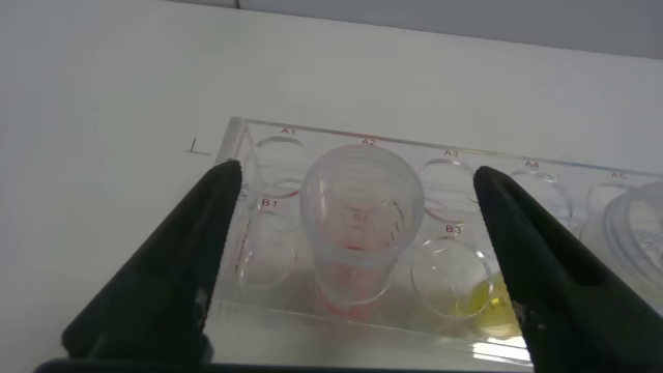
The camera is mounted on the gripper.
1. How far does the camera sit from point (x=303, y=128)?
I'd estimate 9.2 inches.
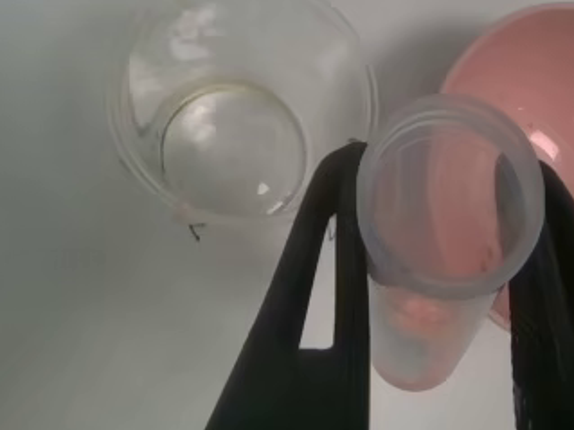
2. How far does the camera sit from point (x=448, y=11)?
I'd estimate 11.8 inches.
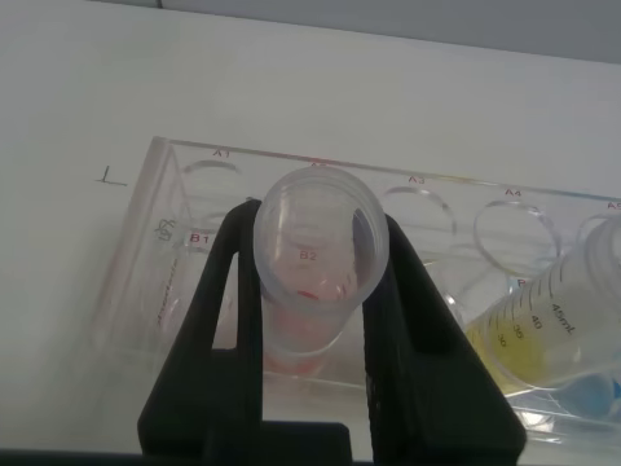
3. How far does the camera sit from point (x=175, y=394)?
I'd estimate 2.8 inches.
